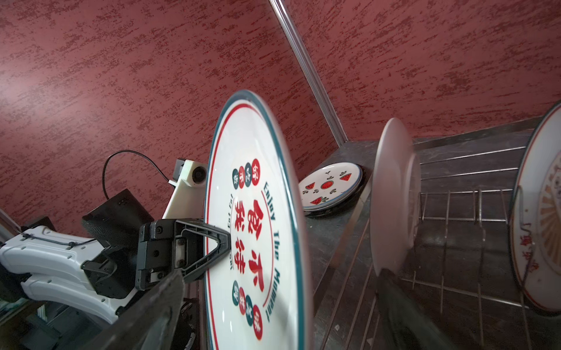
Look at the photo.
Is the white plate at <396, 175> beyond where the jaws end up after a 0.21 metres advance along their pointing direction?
no
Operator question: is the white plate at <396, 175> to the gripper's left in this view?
no
